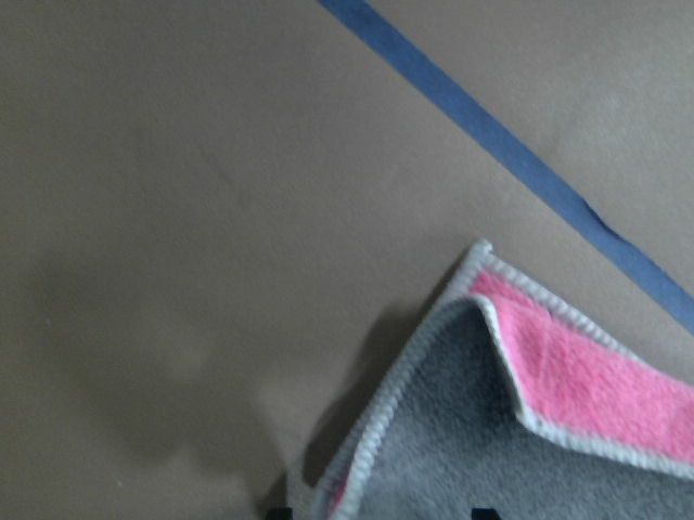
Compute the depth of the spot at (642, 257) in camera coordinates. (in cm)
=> 18.1 cm
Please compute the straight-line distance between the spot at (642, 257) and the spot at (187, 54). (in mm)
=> 169 mm
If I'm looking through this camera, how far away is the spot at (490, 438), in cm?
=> 17.1 cm
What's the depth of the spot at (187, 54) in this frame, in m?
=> 0.153 m
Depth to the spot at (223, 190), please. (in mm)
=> 157 mm
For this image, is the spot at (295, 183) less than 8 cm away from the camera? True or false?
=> False
